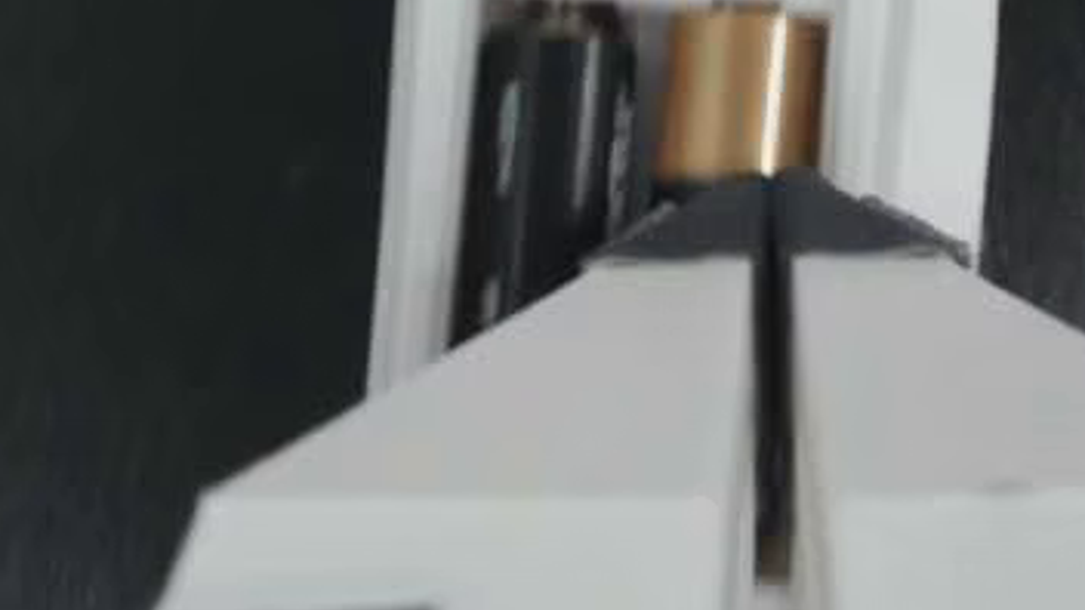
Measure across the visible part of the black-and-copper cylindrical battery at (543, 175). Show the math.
Actual size ≈ 1.4 cm
Edges: (469, 168), (625, 183)
Size in the image = √((625 - 469)² + (183 - 168)²) = 157 px
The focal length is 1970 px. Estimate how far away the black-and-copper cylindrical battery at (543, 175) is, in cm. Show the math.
Depth = focal length · actual size / size in the image = 1970 · 1.4 / 157 = 17.6 cm
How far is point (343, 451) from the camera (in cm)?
7.1
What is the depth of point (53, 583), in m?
0.183
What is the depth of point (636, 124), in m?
0.174
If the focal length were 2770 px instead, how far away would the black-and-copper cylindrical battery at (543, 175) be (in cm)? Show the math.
Depth = focal length · actual size / size in the image = 2770 · 1.4 / 157 = 24.7 cm
